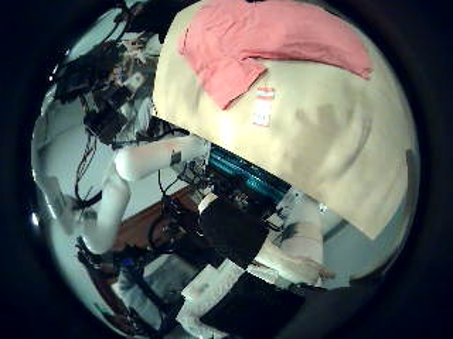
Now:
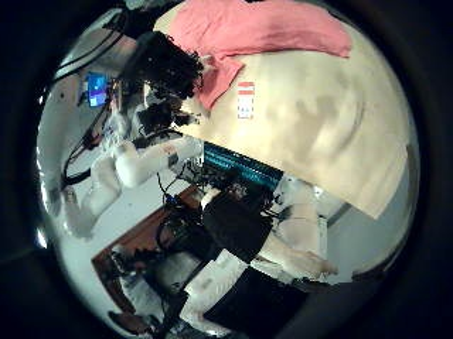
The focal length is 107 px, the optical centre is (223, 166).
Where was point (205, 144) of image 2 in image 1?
[212, 146]
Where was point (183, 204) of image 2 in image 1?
[183, 209]
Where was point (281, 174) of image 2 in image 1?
[287, 187]
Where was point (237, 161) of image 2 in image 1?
[243, 168]
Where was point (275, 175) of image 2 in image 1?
[281, 188]
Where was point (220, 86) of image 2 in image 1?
[237, 88]
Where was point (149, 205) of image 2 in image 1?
[144, 199]
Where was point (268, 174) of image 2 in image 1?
[274, 186]
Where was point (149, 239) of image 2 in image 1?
[141, 235]
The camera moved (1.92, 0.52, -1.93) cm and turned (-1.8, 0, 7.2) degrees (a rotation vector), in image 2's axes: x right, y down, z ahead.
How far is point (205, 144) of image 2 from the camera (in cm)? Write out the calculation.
Same point in image 1: (212, 146)
Lens distortion: small
Corrected for the turn = (212, 146) rotated by (1.8, 0, -7.2) degrees = (209, 144)
Disparity in x = 209 − 205 = 4 px, too small to triangulate
Depth by eye ≈ 44.5 cm
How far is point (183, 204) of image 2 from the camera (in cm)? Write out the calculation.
Same point in image 1: (183, 209)
Lens distortion: small
Corrected for the turn = (183, 209) rotated by (1.8, 0, -7.2) degrees = (189, 210)
Disparity in x = 189 − 183 = 6 px, too small to triangulate
Depth by eye ≈ 25.6 cm
